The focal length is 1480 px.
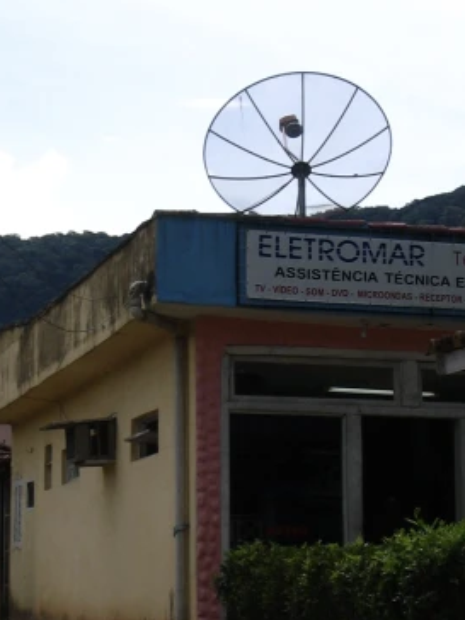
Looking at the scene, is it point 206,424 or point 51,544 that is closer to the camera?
point 206,424

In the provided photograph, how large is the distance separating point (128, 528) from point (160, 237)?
409 cm

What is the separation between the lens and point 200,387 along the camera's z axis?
13.5 m

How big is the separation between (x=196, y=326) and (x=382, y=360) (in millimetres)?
1889

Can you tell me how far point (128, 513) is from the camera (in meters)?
15.8

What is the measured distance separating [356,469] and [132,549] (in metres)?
2.98

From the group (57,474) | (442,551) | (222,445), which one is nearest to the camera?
(442,551)

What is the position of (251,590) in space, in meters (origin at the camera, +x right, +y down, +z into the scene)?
(0.15, 2.33, 12.28)

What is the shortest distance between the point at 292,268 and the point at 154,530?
3.20m

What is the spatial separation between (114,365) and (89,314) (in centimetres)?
99

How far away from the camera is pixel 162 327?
13.6m

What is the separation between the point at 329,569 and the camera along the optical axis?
1049 cm

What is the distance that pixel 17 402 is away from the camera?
68.9ft

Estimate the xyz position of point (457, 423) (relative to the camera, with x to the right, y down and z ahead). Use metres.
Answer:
(2.19, 1.10, 14.47)

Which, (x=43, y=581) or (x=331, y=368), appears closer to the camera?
(x=331, y=368)

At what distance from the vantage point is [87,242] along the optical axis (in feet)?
249

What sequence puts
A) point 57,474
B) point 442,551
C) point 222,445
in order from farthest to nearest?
point 57,474, point 222,445, point 442,551

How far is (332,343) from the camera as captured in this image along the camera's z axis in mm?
13967

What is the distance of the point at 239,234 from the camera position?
43.3 ft

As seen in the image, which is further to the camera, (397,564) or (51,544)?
(51,544)

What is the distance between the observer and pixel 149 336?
14.5 meters

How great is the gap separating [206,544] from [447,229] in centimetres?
370

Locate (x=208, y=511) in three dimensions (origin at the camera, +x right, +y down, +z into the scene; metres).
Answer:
(-0.22, 1.83, 13.40)
